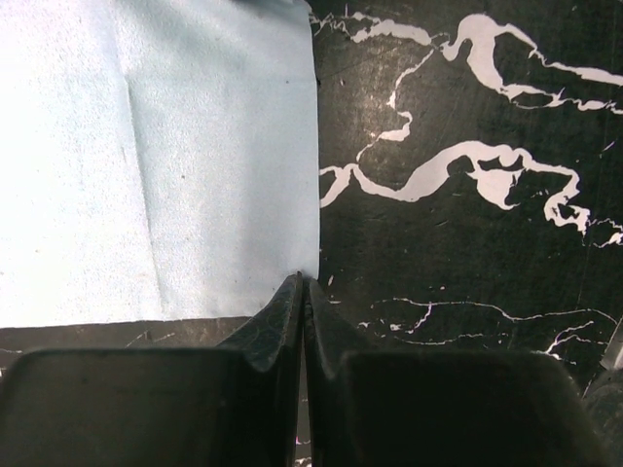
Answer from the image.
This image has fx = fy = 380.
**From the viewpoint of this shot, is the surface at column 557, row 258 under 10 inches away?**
yes

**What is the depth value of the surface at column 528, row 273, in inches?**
6.2 inches

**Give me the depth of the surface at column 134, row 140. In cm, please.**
12.7 centimeters

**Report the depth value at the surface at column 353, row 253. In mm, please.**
148 millimeters

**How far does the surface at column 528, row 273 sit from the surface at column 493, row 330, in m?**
0.029 meters

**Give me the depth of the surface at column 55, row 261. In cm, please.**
14.0 centimeters

